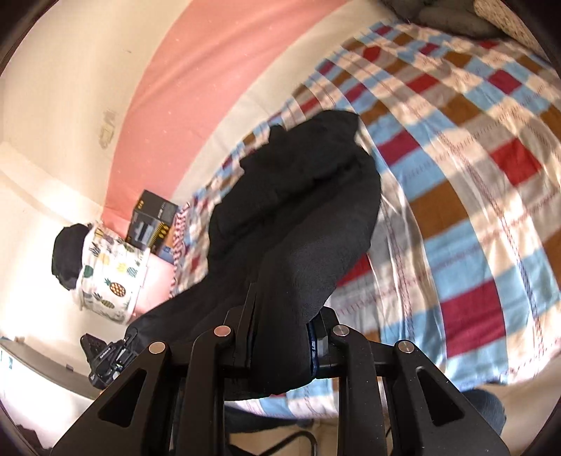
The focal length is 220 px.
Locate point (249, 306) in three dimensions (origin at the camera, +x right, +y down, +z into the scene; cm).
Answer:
(-1.3, 3.2, 9.4)

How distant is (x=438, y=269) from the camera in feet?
0.645

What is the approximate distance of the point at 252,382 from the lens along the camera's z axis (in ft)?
0.229

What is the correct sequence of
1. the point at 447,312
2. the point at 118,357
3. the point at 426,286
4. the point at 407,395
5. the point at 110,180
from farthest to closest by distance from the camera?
the point at 110,180, the point at 118,357, the point at 426,286, the point at 447,312, the point at 407,395

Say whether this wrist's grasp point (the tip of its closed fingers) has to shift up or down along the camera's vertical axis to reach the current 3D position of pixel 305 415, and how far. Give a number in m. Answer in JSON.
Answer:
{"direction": "down", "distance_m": 0.231}

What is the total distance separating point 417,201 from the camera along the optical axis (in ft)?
0.837

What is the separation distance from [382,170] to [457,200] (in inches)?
5.82

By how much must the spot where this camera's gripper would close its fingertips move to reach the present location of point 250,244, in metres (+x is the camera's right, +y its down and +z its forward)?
(-0.066, -0.016, 0.365)

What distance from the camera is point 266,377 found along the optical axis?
0.229ft

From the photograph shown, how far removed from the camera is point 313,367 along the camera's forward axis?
0.217ft

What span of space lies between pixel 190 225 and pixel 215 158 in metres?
0.354

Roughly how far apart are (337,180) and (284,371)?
0.337 m

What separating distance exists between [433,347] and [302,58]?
3.092 ft

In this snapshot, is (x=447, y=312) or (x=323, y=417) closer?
(x=447, y=312)

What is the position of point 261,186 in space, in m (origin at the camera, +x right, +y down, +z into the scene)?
(-0.038, -0.104, 0.452)

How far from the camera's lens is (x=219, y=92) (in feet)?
2.431

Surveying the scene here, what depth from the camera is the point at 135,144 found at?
2.888ft

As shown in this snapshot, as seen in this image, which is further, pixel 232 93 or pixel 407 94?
pixel 232 93

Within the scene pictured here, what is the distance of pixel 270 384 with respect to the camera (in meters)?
0.069

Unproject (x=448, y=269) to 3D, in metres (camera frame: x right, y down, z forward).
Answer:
(0.191, 0.038, 0.186)

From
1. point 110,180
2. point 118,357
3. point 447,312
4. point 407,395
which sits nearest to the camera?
point 407,395

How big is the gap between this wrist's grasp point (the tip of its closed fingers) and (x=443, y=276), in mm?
194

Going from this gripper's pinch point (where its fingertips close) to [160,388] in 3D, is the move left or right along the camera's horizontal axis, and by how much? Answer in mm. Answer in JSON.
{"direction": "left", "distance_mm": 38}

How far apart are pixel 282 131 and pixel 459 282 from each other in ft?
1.827

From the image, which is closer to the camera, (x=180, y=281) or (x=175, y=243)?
(x=180, y=281)

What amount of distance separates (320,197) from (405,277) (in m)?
0.202

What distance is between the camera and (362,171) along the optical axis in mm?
329
